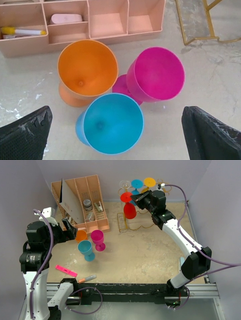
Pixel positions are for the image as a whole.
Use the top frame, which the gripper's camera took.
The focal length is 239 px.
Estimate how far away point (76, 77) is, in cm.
42.2
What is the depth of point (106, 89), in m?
0.33
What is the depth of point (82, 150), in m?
0.45
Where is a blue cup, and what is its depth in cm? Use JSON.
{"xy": [112, 123], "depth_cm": 40.6}
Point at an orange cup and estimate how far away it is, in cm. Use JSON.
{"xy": [87, 68], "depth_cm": 40.7}
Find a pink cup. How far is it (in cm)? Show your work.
Position in the image: (156, 74)
Endpoints: (132, 63), (173, 98)
Size in the image = √((173 - 132)² + (98 - 63)²) = 54 px
True size ≈ 9.1 cm
Distance = focal length · true size / size in the image = 239 · 9.1 / 54 = 40.3 cm
